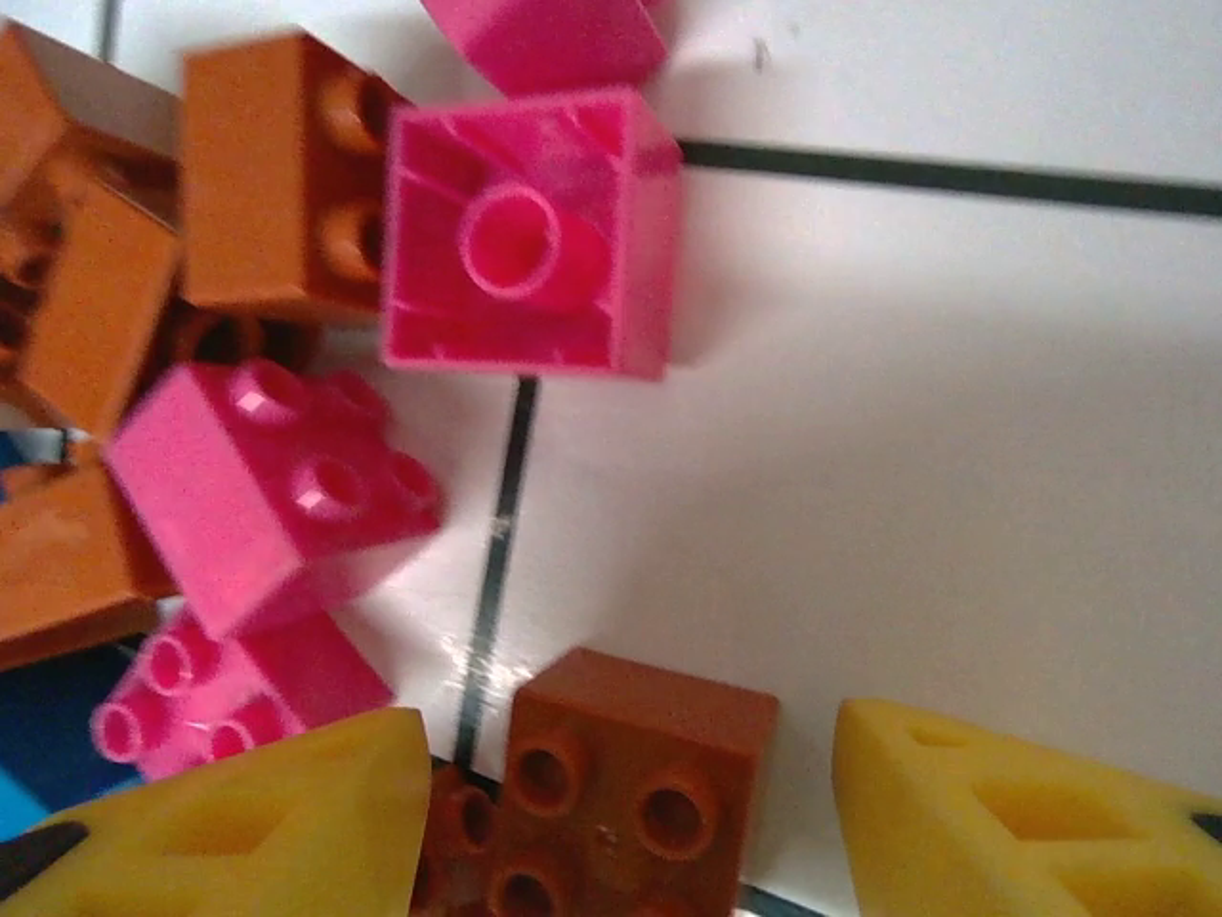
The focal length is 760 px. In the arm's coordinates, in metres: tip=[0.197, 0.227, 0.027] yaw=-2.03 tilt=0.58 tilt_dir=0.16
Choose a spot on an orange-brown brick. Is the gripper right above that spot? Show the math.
Orange-brown brick: at (631, 784)
Where the gripper would land: (627, 745)
Gap right in the image ≈ 0.002 m
Gap up in the image ≈ -0.002 m
Image right, in the arm's axes = (cos(yaw), sin(yaw)) = (cos(-2.03), sin(-2.03)) = (-0.443, -0.896)
Image up, in the arm's axes = (-sin(yaw), cos(yaw)) = (0.896, -0.443)
Move = gap right * image right + gap up * image up = 0.002 * (-0.443, -0.896) + (-0.002) * (0.896, -0.443) = (-0.003, -0.001) m
New position = tip + move = (0.197, 0.227) + (-0.003, -0.001) = (0.194, 0.226) m
Length of the move = sqrt((-0.003)^2 + (-0.001)^2) = 0.003 m
Lined up (within 0.02 m)? 0.003 < 0.02, so yes
